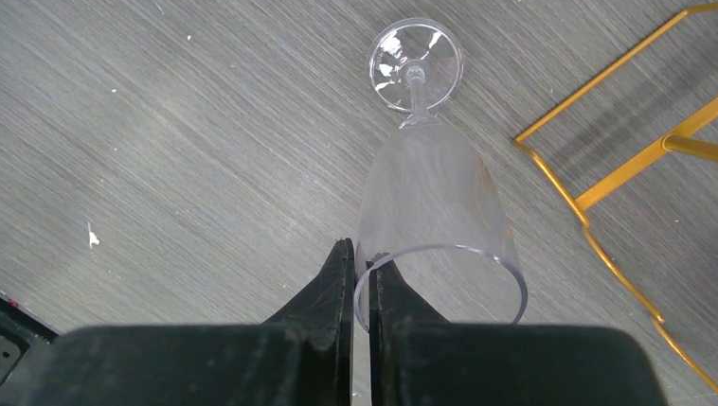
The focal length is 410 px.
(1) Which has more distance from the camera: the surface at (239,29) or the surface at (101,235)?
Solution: surface at (101,235)
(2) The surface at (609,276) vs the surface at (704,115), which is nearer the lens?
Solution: surface at (704,115)
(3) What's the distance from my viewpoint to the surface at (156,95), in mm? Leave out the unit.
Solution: 316
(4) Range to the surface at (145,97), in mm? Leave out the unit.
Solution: 317
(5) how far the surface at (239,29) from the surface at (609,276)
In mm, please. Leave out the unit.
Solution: 362
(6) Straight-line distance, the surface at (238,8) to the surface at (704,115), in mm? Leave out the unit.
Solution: 326
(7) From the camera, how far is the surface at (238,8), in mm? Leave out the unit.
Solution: 296
